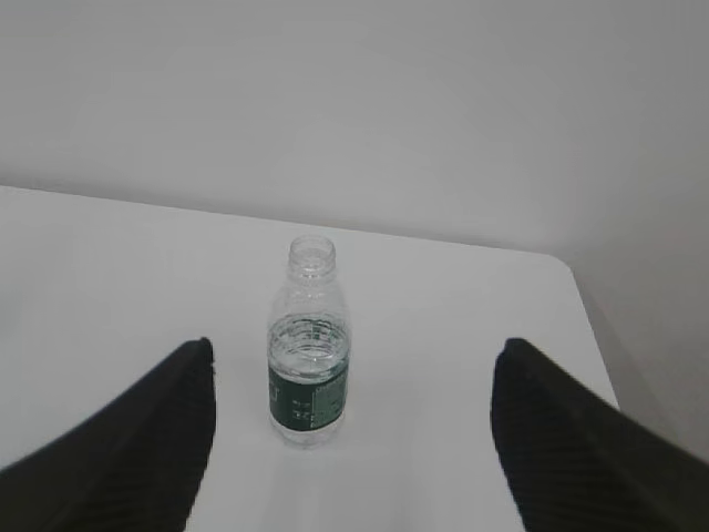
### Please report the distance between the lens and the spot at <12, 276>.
approx. 21.1 inches

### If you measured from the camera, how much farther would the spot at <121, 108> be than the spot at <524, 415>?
approx. 19.9 inches

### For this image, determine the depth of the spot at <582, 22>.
approx. 19.7 inches

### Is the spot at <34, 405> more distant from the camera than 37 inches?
no

